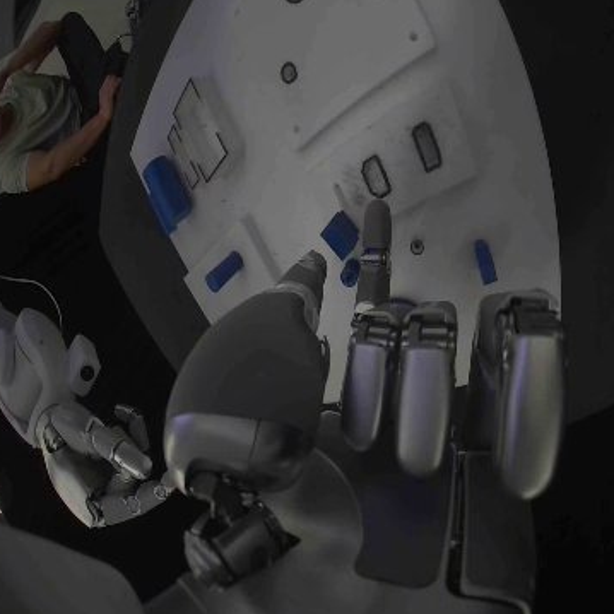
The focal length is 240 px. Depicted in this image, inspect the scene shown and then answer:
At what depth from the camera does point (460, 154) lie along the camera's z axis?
102 mm

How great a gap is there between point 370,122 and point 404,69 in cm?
3.6

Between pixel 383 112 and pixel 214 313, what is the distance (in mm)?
263

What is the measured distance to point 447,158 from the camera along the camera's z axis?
0.353 feet

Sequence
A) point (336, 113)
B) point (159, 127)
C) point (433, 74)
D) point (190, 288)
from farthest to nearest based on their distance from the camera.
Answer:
point (190, 288)
point (159, 127)
point (336, 113)
point (433, 74)

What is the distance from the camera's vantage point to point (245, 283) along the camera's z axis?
9.19 inches

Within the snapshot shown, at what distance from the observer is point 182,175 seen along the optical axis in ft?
0.706

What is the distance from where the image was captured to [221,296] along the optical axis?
265 mm

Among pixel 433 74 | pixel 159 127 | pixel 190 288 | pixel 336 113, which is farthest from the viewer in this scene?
pixel 190 288

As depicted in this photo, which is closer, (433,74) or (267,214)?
(433,74)

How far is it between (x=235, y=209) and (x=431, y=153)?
0.574ft

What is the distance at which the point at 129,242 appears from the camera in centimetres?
37.2

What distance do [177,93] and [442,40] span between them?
236 millimetres

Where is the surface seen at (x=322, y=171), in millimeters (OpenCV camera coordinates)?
(10, -76, 149)

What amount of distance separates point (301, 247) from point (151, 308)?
43.2 cm

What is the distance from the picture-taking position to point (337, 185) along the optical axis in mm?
149

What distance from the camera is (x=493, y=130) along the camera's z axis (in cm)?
9.0

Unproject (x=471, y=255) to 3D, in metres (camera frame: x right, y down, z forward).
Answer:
(0.116, -0.028, 0.133)

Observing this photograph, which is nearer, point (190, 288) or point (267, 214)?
point (267, 214)

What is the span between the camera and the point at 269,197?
7.30 inches

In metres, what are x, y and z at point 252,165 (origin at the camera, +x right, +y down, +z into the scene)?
(-0.048, -0.095, 0.177)

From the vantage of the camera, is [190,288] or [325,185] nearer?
[325,185]

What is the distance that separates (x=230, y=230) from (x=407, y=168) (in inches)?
6.41
